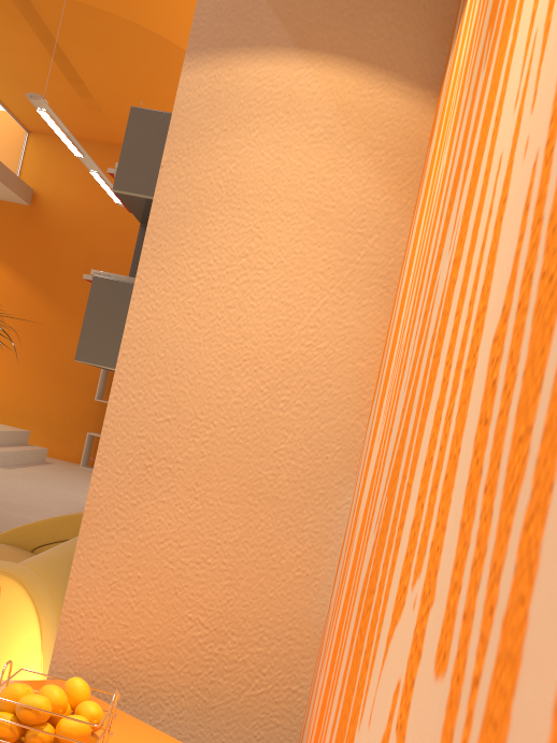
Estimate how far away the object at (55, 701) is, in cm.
168.4
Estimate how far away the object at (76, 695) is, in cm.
175.0
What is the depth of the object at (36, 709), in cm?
163.0
